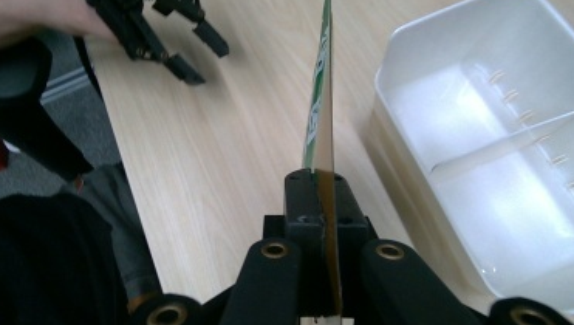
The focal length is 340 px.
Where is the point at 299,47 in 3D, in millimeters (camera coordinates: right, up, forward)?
(14, 136, 401)

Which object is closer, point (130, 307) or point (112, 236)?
point (130, 307)

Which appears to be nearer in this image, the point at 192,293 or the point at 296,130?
the point at 192,293

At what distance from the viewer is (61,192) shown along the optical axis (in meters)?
0.47

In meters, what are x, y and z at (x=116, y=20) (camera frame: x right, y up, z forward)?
(-0.151, 0.125, 0.295)

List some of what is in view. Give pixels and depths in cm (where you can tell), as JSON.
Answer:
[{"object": "pouch", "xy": [319, 101]}, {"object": "white tray", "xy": [447, 54], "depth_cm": 34.6}]

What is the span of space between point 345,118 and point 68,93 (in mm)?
1260

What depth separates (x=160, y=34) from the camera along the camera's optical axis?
0.43 m

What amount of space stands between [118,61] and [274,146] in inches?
9.31

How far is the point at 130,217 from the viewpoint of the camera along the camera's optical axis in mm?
427

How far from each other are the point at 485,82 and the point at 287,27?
0.23m

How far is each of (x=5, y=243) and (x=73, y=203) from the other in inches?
3.65

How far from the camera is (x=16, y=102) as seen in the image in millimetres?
375

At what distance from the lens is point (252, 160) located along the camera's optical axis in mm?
358

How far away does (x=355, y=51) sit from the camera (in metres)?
0.39

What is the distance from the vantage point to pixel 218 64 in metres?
0.41

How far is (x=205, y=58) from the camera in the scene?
410 millimetres

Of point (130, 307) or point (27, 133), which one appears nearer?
point (130, 307)
